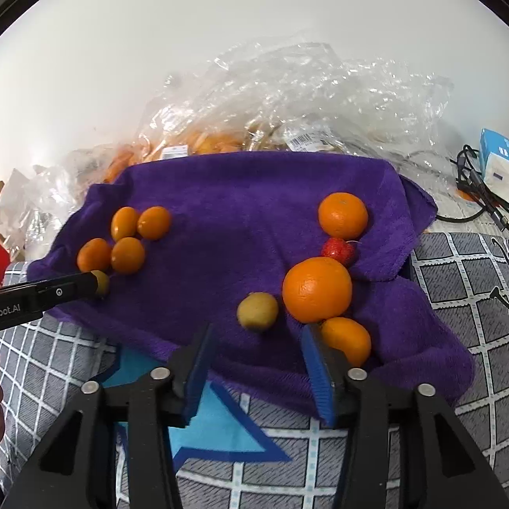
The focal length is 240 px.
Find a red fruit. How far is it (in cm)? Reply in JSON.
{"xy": [337, 249], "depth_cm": 15.6}
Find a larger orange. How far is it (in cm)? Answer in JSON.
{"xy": [317, 287], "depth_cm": 12.5}
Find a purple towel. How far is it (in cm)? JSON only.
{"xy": [244, 212], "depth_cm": 22.4}
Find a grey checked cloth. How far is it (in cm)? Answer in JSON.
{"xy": [457, 264], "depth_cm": 14.9}
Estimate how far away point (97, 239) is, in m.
0.205
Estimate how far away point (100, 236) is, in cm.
24.3
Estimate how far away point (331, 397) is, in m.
0.068
